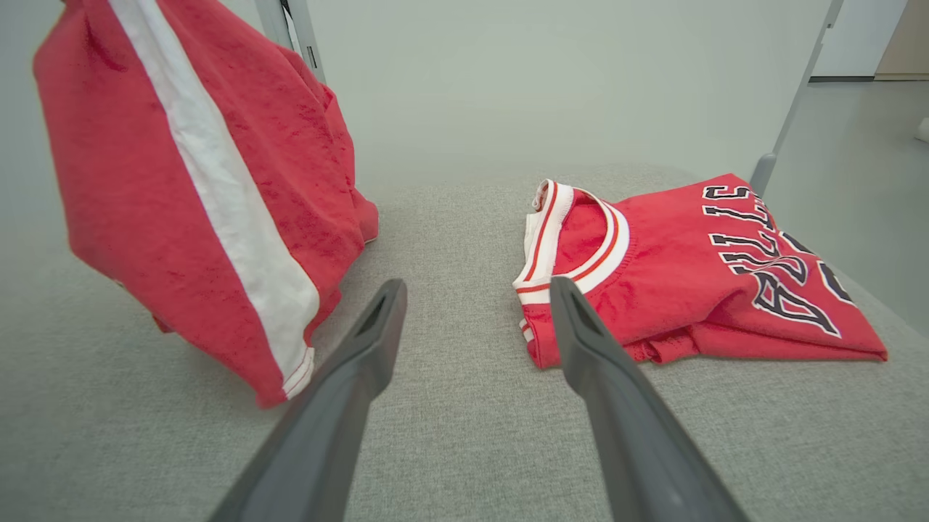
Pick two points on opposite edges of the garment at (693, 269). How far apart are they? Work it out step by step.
Physical size: about 22.2 cm
Edge pixels: (520, 273), (827, 266)
Size in the image = sqrt((827 - 520)^2 + (273 - 266)^2) = 307 px
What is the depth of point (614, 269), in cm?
24.0
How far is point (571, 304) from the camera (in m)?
0.094
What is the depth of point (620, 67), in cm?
67.6
